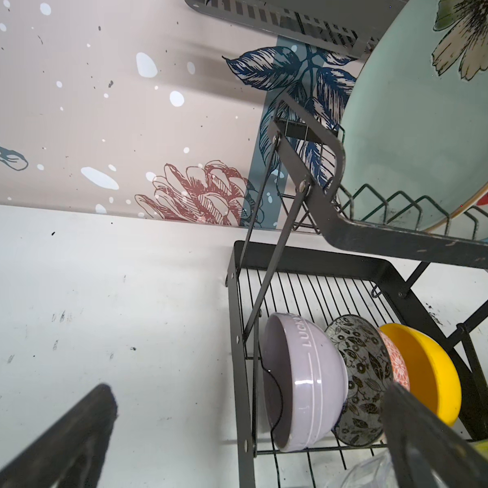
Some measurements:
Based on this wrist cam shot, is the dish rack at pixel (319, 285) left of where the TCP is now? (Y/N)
N.
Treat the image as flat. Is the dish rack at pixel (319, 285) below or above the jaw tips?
Above.
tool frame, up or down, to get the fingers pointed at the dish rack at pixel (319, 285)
Down.
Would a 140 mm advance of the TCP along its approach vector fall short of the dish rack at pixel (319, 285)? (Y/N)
Y.
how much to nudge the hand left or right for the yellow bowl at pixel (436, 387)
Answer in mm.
Right 178 mm.
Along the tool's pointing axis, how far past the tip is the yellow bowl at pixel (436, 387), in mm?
105 mm.
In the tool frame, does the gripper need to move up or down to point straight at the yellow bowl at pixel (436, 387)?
Down.
